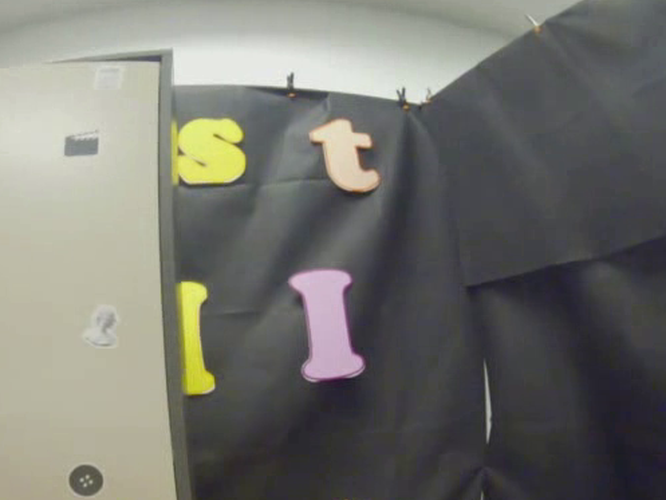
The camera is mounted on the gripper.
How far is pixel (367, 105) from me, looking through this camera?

Looks like 133.8 cm.

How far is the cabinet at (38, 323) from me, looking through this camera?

Looks like 36.0 cm.

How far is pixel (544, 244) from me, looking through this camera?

Looks like 94.9 cm.

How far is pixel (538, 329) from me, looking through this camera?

Looks like 96.6 cm.

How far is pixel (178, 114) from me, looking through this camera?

Looks like 116.0 cm.

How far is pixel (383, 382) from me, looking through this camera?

Looks like 102.5 cm.

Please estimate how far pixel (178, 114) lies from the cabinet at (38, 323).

roughly 97.4 cm

